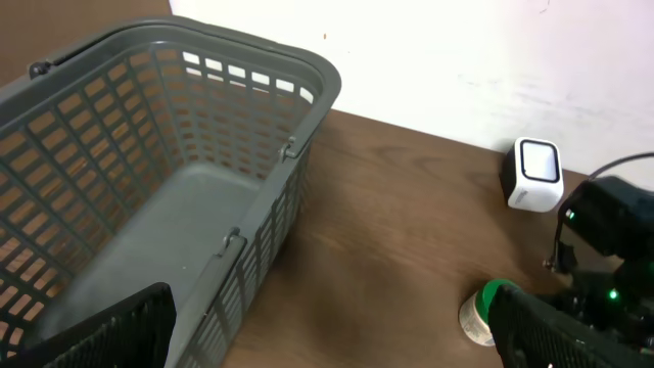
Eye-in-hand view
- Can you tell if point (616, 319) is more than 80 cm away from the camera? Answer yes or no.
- No
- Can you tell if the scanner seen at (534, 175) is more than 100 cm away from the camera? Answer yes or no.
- No
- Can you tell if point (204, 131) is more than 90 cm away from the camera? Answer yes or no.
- No
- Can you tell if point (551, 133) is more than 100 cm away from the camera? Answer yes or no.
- No
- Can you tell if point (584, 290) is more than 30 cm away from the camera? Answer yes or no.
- Yes
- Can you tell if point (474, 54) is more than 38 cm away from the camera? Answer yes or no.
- Yes
